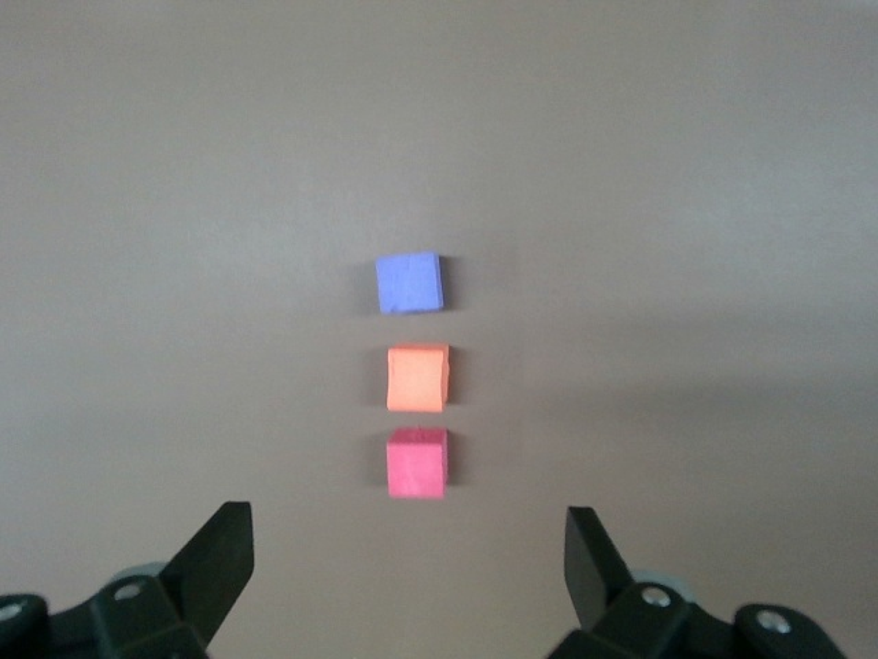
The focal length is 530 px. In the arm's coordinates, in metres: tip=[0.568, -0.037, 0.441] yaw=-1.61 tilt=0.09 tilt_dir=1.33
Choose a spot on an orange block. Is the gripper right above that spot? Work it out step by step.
Orange block: pixel (416, 364)
Where the gripper would land: (471, 361)
Error right in the picture ≈ -0.056 m
Error up in the picture ≈ 0.005 m
Picture right, in the arm's axes = (cos(yaw), sin(yaw)) = (cos(-1.61), sin(-1.61)) = (-0.039, -0.999)
Picture up, in the arm's axes = (-sin(yaw), cos(yaw)) = (0.999, -0.039)
Move = error right × picture right + error up × picture up = -0.056 × (-0.039, -0.999) + 0.005 × (0.999, -0.039) = (0.007, 0.056) m
Goal = tip + move = (0.568, -0.037) + (0.007, 0.056) = (0.575, 0.019) m
Length of the move = √(0.007² + 0.056²) = 0.056 m
Lined up (within 0.02 m)? 0.056 ≥ 0.02, so no
